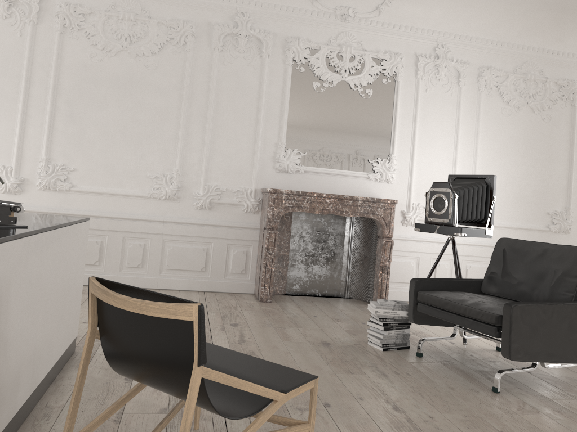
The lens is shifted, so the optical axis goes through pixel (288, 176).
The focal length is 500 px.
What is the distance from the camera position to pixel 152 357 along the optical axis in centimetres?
166

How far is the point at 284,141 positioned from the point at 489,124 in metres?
2.75

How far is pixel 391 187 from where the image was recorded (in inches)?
245

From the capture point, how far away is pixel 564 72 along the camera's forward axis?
267 inches

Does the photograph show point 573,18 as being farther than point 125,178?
Yes

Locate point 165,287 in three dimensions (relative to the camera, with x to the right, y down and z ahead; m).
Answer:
(-1.39, 1.25, 5.62)

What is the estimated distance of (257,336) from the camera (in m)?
4.04

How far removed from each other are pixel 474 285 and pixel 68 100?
456 centimetres

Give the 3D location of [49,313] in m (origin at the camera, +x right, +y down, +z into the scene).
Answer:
(-1.21, 0.69, 2.52)

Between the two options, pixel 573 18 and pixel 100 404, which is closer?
pixel 100 404

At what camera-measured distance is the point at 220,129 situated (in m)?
5.83

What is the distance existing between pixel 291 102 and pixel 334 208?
4.62 feet

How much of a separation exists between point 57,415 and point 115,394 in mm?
345

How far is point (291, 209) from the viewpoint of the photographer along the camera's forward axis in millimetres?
5492

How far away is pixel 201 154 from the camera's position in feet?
19.0

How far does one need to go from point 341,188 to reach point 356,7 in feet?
7.39

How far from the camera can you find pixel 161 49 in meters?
5.73

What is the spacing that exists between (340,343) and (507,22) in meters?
4.82

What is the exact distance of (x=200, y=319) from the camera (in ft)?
4.89

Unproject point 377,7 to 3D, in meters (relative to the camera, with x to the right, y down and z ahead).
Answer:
(1.11, -2.11, 6.19)

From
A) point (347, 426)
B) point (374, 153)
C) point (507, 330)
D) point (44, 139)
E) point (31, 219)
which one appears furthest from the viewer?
point (374, 153)

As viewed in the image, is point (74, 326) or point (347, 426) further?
point (74, 326)

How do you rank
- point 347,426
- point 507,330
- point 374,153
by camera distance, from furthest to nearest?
point 374,153 → point 507,330 → point 347,426
